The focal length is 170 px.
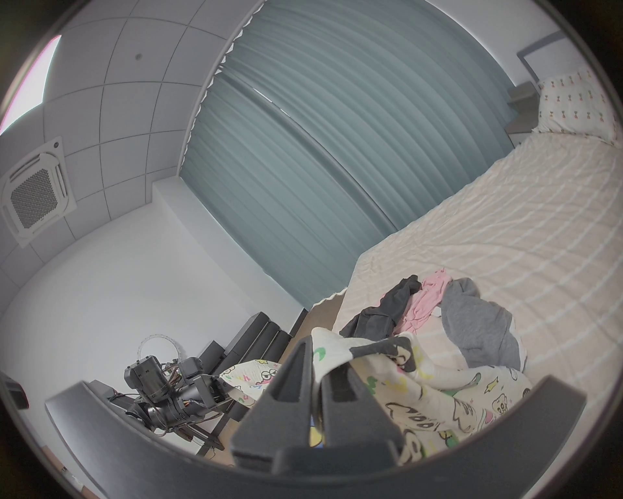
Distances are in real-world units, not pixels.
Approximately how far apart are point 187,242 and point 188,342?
1272 mm

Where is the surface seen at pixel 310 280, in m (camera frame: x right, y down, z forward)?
(-0.008, 0.394, 2.118)

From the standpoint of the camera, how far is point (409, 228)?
1016 mm

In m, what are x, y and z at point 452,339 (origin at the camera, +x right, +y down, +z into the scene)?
(0.343, 0.217, 0.299)

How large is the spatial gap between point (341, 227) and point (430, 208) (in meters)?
0.81

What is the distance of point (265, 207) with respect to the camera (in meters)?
1.80

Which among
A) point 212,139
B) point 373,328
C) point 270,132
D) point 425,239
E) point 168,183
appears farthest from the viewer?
point 168,183

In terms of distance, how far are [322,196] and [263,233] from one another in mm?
891

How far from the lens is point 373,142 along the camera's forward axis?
1116mm

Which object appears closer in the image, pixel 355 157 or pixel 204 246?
pixel 355 157

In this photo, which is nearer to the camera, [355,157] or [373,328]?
[373,328]

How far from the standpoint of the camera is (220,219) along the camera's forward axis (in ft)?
7.08

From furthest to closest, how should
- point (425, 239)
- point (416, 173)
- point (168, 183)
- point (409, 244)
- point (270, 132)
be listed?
point (168, 183)
point (270, 132)
point (416, 173)
point (409, 244)
point (425, 239)

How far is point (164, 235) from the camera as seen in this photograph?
6.284 feet

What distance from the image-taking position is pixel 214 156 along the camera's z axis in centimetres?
169.0

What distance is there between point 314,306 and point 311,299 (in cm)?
13.9

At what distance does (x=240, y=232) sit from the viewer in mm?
2117

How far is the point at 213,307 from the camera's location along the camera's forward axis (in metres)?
1.95

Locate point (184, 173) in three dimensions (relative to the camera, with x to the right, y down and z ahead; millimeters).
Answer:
(-1895, -1141, 2012)

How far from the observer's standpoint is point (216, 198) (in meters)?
2.00

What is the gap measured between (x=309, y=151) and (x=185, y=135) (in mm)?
1804

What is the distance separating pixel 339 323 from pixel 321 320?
1.17 m

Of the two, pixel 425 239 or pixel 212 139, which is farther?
pixel 212 139
